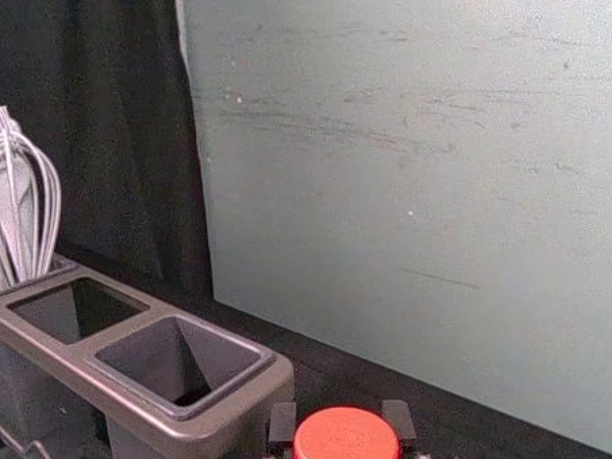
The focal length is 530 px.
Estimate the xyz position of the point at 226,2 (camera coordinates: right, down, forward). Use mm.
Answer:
(-126, -361, 835)

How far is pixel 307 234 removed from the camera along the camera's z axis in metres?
0.879

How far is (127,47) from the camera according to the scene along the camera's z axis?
0.862 metres

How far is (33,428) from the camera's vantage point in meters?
0.310

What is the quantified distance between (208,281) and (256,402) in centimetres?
87.3

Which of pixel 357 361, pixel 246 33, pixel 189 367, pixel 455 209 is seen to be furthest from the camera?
pixel 246 33

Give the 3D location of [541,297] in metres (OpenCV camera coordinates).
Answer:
(0.299, 0.087, 0.677)

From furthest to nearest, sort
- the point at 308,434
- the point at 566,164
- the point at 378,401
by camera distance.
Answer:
the point at 566,164, the point at 378,401, the point at 308,434

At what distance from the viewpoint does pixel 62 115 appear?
852 mm

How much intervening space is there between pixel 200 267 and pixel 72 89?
0.389 meters

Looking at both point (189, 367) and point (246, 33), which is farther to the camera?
point (246, 33)

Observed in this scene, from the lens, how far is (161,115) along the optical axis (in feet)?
2.996

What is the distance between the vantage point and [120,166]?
928mm

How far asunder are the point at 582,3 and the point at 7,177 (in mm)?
567

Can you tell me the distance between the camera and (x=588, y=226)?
0.617 m

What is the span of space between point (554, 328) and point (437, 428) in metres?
0.344

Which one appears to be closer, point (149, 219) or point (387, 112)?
point (387, 112)

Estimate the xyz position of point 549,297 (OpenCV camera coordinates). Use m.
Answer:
(0.307, 0.086, 0.671)

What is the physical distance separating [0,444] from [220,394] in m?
0.299

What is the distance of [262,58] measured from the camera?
2.708ft

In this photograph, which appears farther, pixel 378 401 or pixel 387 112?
pixel 387 112

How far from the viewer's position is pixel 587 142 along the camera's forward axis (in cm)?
59.2

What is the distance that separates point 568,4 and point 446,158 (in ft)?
0.725
